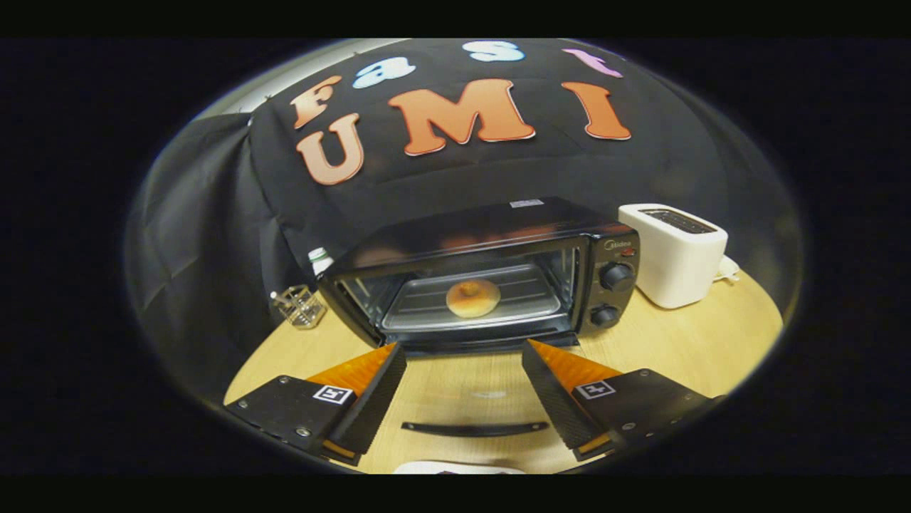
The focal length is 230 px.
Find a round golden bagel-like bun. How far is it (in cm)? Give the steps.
Location: (472, 298)
Endpoints: (446, 305), (499, 292)
Span in the image = √((499 - 446)² + (305 - 292)²) = 55 px
Actual span ≈ 7.3 cm
Depth = focal length · actual span / span in the image = 230 · 7.3 / 55 = 30.5 cm
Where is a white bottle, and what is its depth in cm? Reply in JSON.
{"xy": [320, 260], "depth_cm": 39.6}
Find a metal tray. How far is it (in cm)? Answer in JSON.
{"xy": [427, 307], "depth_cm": 33.2}
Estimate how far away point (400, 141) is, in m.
0.533
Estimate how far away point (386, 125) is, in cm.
50.8
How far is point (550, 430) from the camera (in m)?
0.173
